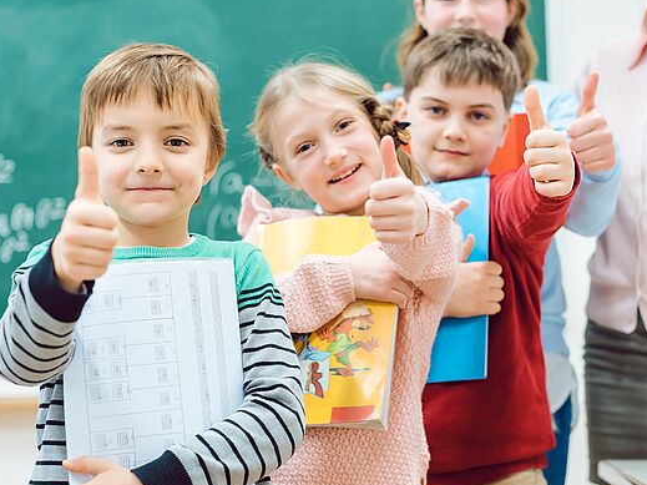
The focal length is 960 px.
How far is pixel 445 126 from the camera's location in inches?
60.1

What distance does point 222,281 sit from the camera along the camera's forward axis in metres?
1.03

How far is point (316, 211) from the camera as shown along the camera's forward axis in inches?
59.2

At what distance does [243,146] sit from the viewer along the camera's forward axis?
276 cm

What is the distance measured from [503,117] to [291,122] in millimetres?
378

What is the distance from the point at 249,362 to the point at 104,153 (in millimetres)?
282

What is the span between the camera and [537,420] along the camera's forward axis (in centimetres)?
149

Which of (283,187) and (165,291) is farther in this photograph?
(283,187)

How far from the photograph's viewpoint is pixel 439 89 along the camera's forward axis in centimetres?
152

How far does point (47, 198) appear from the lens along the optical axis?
8.93ft

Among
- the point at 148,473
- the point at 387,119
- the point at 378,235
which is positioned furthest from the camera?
the point at 387,119

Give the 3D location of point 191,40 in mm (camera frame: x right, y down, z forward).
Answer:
(-370, -568, 2763)

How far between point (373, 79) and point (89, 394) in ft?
6.10

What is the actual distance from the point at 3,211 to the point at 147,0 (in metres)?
0.71

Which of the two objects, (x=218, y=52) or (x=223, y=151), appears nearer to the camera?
(x=223, y=151)

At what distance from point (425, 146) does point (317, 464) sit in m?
0.55

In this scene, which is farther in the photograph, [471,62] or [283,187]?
[283,187]

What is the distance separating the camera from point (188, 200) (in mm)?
1091

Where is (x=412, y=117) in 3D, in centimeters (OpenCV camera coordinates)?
(15, -20, 157)

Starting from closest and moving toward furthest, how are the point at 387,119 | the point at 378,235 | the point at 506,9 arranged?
the point at 378,235 → the point at 387,119 → the point at 506,9

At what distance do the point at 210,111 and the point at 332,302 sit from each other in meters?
0.30

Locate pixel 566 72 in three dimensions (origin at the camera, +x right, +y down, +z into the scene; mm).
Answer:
(709, -495, 2767)

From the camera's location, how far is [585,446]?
107 inches
